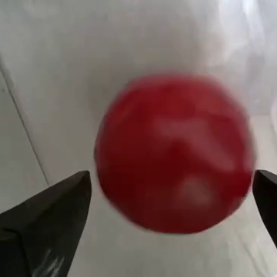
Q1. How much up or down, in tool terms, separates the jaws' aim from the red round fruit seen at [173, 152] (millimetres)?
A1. Up: 19 mm

